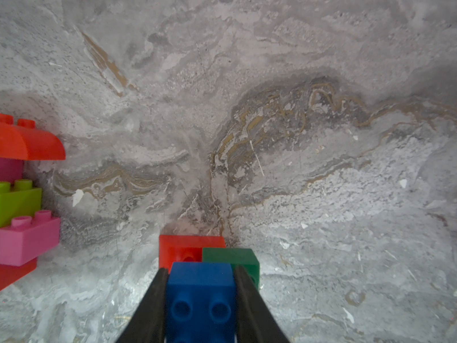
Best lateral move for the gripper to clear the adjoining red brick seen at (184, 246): right.
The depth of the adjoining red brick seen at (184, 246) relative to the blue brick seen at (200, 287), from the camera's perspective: farther.
